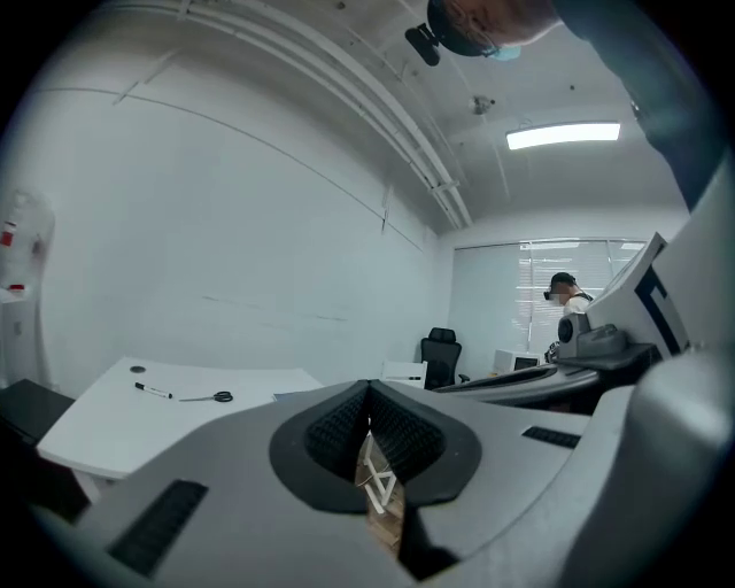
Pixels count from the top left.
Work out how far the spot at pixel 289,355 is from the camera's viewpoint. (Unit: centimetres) Maybe 109 cm.
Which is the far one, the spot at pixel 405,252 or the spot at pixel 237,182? The spot at pixel 405,252 lies farther out.
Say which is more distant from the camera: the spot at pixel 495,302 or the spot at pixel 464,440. That's the spot at pixel 495,302.
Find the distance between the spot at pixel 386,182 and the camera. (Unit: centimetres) Estimated at 179 cm.
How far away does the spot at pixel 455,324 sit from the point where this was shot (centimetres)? Approximately 227 cm.
